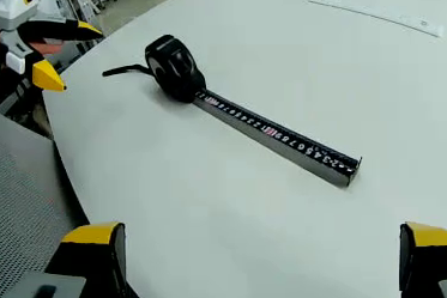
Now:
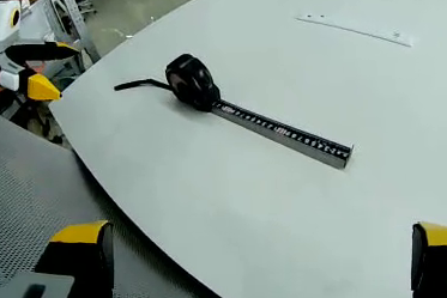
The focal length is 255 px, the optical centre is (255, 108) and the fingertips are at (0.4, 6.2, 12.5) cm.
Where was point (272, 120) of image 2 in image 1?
[260, 116]
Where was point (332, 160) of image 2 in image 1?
[332, 175]
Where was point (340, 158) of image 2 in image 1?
[343, 174]
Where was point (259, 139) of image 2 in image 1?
[245, 140]
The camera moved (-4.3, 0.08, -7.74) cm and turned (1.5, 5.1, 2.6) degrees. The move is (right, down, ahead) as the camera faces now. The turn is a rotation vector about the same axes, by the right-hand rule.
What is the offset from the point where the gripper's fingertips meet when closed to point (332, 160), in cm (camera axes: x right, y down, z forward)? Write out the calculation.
In image 1: (332, 175)
Lens distortion: small
Without the rotation = (332, 175) rotated by (-1.5, -5.1, -2.6) degrees = (311, 178)
Disparity in x = 311 - 332 = -21 px
Pixels from centre = 311 - 255 = 56 px
Depth = (focal length * move right - pixels from centre * move ahead) / disparity = (255 * (-4.3) - 56 * (-7.74)) / (-21) = (-1096.5 - (-433.44)) / (-21) = -663.06 / (-21) = 31.6 cm
Right of the camera ≈ 10.0 cm
Down from the camera ≈ 6.8 cm
From the fingertips = (right, down, depth) - fingertips = (10.0, 6.8, 31.6) - (0.4, 6.2, 12.5) = (9.6, 0.6, 19.1) cm
Would closing now pinch that exact spot? no
